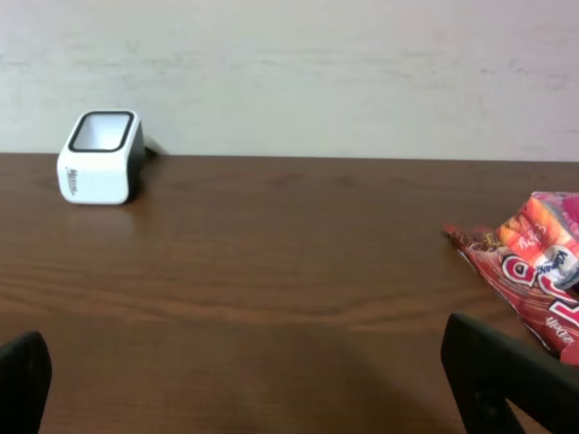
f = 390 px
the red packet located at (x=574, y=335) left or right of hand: Right
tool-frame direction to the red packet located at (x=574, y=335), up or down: Down
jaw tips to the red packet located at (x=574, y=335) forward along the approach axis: 0.146 m
